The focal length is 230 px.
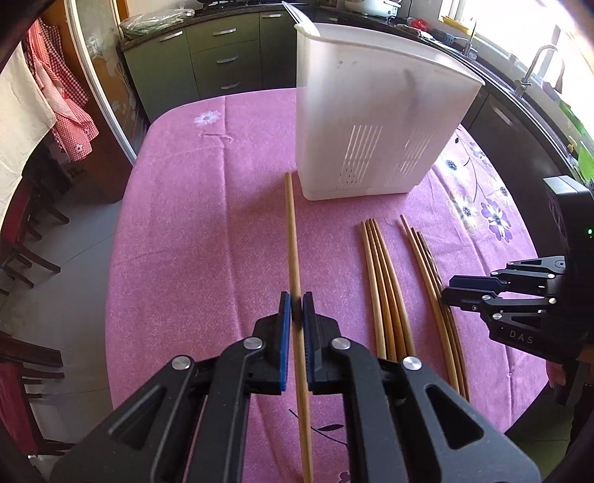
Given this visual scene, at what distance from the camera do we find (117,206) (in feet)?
3.533

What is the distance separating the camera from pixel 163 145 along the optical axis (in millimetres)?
268

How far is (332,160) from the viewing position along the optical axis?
173 mm

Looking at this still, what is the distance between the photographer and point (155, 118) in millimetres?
1245

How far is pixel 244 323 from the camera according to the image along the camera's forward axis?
0.174m

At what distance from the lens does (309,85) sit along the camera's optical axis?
117mm

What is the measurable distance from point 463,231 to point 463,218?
0.068ft

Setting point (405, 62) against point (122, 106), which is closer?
point (405, 62)

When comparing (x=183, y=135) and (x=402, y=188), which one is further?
(x=183, y=135)

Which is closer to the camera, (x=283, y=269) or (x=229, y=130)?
(x=283, y=269)

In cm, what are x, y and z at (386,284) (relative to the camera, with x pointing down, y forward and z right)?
(3.6, 18.9, 8.1)

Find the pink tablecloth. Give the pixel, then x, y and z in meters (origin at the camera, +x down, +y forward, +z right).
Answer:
(204, 223), at (-0.020, 0.213, -0.089)

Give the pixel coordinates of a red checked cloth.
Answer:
[63,97]

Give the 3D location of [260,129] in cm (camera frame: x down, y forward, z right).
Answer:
(-15.4, 27.9, -4.7)

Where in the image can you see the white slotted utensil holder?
(371, 112)

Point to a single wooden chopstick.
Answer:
[293,238]

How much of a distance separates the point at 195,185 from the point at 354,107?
18.7 cm

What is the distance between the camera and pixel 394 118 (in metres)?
0.136

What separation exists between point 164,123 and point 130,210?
178 mm

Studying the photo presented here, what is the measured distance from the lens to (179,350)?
0.160 metres

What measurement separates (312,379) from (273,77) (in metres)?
1.859

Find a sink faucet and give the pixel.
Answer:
(535, 63)
